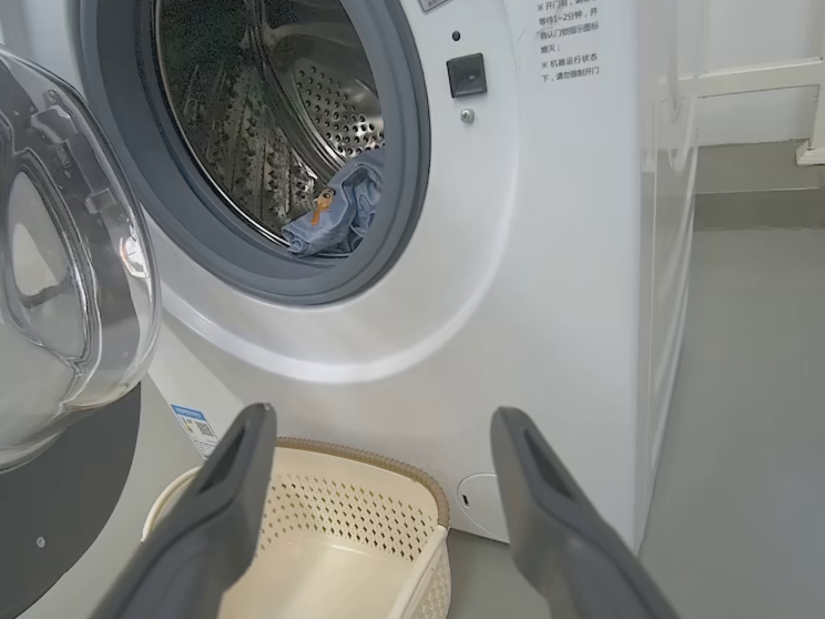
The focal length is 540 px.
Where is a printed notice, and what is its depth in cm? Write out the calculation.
Pixel: (567, 1)
Edge pixels: (536, 30), (598, 28)
Span in the image = √((598 - 536)² + (30 - 28)²) = 62 px
Actual span ≈ 2.8 cm
Distance from the camera = focal length · actual span / span in the image = 540 · 2.8 / 62 = 24.4 cm
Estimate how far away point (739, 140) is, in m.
0.95
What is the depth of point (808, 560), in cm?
45.0
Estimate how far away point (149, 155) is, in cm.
49.2
